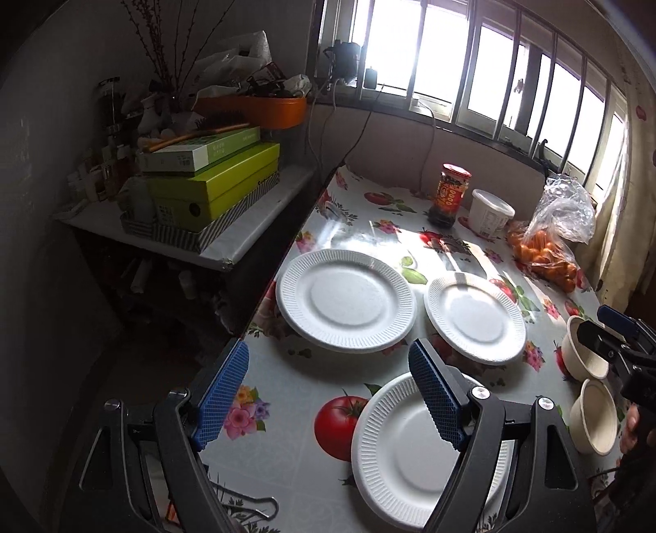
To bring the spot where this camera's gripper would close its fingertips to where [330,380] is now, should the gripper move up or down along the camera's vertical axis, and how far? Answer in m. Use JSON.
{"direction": "down", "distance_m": 0.072}

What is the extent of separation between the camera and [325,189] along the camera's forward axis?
0.477m

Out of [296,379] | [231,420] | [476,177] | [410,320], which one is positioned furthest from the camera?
[476,177]

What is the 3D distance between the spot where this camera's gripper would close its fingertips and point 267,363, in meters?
0.138

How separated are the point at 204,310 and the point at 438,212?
62.3 centimetres

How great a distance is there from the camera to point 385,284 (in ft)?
1.113

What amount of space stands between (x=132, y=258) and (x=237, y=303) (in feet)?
1.811

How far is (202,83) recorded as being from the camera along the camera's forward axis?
0.437 meters

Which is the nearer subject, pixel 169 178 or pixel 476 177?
pixel 169 178

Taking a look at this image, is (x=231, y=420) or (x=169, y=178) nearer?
(x=231, y=420)

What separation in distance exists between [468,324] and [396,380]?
0.490ft

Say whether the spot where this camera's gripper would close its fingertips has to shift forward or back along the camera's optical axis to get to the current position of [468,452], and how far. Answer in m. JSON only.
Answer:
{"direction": "back", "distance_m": 0.086}

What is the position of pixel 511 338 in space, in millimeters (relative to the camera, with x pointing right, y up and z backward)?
(260, -89, -273)

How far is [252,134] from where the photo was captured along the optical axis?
471 millimetres

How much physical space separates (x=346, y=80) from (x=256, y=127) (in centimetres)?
32.2

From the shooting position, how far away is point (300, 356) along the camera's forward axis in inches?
10.00

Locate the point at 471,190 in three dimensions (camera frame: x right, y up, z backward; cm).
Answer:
(43.2, 25.0, -62.8)

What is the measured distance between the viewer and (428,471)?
164 mm

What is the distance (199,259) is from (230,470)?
1.003 ft

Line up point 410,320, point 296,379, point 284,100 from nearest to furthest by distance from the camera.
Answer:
point 296,379 < point 410,320 < point 284,100

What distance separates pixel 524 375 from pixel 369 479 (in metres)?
0.252

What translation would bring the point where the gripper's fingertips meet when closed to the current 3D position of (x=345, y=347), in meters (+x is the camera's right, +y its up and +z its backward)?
(0.019, -0.039, -0.114)

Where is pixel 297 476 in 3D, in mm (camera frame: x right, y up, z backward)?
(-24, -171, -161)

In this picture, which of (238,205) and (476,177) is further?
(476,177)

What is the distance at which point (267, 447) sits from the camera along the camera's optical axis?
0.582 feet

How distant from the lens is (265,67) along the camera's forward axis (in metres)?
0.472

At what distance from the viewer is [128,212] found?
1.233ft
